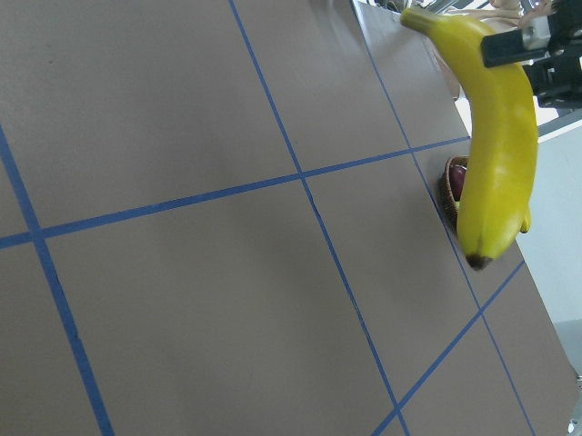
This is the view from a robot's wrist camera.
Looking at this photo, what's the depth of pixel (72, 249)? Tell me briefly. 41.2 centimeters or so.
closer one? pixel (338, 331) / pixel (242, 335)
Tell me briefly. That would be pixel (242, 335).
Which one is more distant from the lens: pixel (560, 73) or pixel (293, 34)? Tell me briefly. Pixel (293, 34) lies farther out.
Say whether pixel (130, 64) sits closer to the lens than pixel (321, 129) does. Yep
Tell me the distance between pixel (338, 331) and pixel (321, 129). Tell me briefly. I'd say 35.4 centimeters.
